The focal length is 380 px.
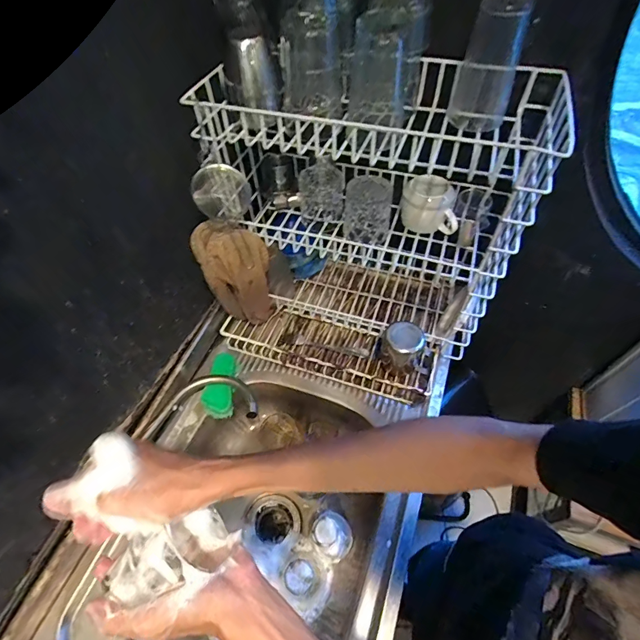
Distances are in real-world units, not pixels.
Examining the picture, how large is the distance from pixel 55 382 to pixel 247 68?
0.488 m

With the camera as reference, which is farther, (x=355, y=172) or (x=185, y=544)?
(x=355, y=172)

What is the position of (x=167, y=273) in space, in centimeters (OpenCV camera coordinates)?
(-25.9, -8.0, 64.5)

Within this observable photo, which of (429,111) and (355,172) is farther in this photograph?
(355,172)

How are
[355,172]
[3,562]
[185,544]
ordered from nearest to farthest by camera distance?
[185,544], [3,562], [355,172]

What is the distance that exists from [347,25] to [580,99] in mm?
310

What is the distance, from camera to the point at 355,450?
32.8 centimetres

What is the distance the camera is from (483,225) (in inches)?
27.99

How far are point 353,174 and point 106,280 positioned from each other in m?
0.465

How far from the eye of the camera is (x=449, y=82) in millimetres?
557

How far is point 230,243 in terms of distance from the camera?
0.668 meters

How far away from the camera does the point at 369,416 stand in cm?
73.0

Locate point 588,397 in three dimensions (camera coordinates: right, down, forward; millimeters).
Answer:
(687, 198, 970)

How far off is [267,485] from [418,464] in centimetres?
13.1

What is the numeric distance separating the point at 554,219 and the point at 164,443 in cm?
78.6

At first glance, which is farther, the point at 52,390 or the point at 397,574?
the point at 397,574

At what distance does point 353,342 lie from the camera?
0.809m

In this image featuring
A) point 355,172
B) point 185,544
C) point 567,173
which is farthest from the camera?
point 355,172

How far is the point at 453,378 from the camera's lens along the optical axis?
108.5 cm

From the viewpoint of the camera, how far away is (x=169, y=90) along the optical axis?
514mm

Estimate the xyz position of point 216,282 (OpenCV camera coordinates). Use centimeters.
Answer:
(-19.8, -7.3, 72.4)

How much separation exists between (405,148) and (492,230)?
1.009 feet

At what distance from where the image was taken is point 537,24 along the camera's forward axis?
48.1cm
